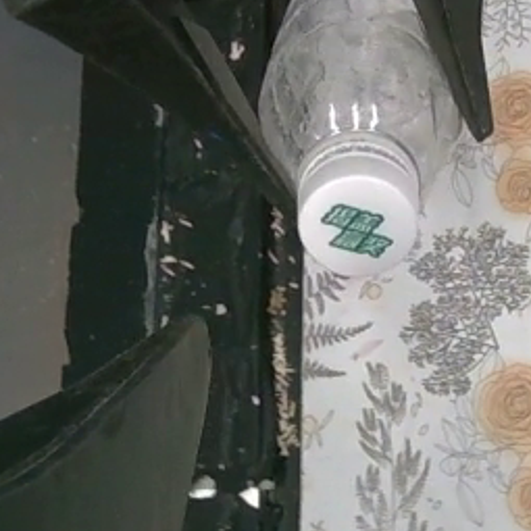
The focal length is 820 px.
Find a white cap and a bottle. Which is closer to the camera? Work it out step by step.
White cap: at (357, 184), depth ≈ 19.2 cm
Bottle: at (357, 111), depth ≈ 22.0 cm
Comparison: 19.2 < 22.0
Closer: white cap
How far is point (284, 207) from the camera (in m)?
0.248
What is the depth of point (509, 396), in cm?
38.1
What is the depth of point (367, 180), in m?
0.191
